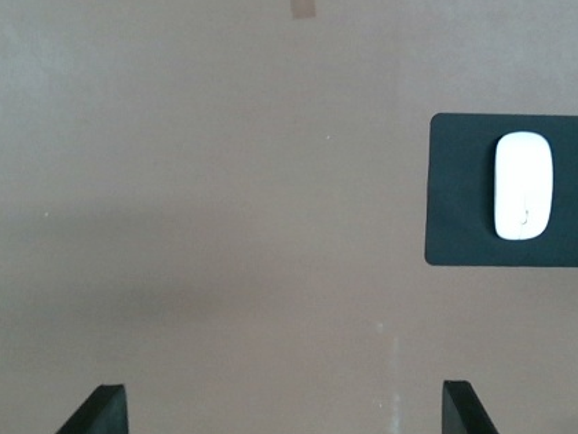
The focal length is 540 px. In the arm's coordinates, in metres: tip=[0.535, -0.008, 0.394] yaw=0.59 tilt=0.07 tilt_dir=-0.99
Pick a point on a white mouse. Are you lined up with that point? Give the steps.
White mouse: at (523, 160)
Going straight down, the gripper lands at: (311, 191)
Offset right in the image: about 0.217 m
Offset up in the image: about 0.031 m
Image right, in the arm's axes = (cos(yaw), sin(yaw)) = (cos(0.59), sin(0.59)) = (0.831, 0.556)
Image up, in the arm's axes = (-sin(yaw), cos(yaw)) = (-0.556, 0.831)
Move = offset right * image right + offset up * image up = 0.217 * (0.831, 0.556) + 0.031 * (-0.556, 0.831) = (0.163, 0.146) m
Goal = tip + move = (0.535, -0.008) + (0.163, 0.146) = (0.698, 0.138) m
Distance to move = sqrt(0.163^2 + 0.146^2) = 0.219 m
Lined up (within 0.02 m)? 0.219 >= 0.02, so no
